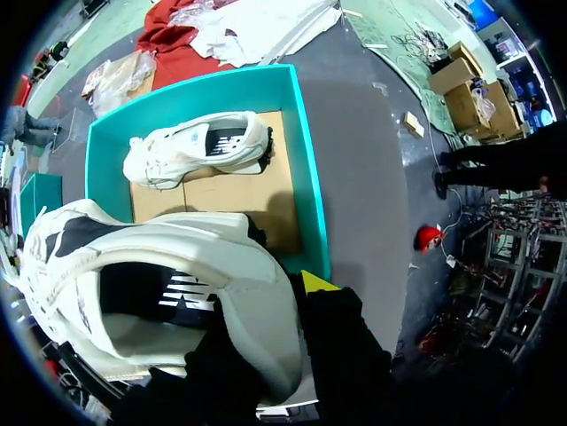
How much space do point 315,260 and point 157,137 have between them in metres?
0.30

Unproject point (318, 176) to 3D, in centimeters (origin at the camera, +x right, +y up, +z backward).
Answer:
(6.5, 5.6, -36.2)

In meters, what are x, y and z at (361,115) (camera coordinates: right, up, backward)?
(0.175, 0.204, -0.371)

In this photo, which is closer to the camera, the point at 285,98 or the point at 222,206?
the point at 285,98

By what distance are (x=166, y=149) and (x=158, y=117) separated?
0.284 feet

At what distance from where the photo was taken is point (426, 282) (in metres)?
1.26

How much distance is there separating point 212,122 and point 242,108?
0.08 meters

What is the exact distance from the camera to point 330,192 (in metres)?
0.37

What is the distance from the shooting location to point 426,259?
1250 mm

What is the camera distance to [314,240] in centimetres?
24.6

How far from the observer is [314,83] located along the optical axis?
0.36 meters

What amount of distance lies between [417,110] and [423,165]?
551 millimetres

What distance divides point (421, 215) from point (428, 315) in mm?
1174

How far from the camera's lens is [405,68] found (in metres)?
1.23

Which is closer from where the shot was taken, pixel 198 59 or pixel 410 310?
pixel 198 59

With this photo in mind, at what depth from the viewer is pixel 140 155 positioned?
234 millimetres

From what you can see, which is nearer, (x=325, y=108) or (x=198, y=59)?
(x=325, y=108)

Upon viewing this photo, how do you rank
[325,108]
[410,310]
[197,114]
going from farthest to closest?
[410,310], [325,108], [197,114]

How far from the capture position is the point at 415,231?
122.9cm

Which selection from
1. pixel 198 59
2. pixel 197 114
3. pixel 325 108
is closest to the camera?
pixel 197 114

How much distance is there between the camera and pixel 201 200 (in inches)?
12.94

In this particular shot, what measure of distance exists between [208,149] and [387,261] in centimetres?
44.8

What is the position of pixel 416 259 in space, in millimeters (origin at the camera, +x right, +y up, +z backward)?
(1087, -451, -1232)
